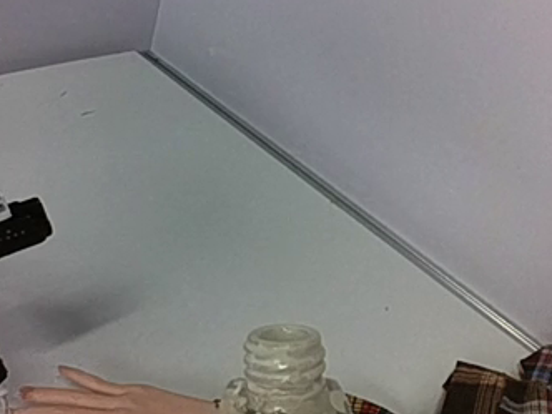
- Looking at this photo, what's the depth of point 155,409? No need to be exact.
- 42 cm
- What's the range from the camera to point 253,202? No need to be exact.
- 74 cm
- Which is nearer in depth, point 87,230 or point 117,361?
- point 117,361
- Which is the closer of the two, point 54,348 or point 413,213?
- point 54,348
- Estimate the distance from the camera to point 213,87. No need to be exact.
- 95 cm
- Find the distance between point 117,361 and point 413,213. No need to be exact.
- 44 cm
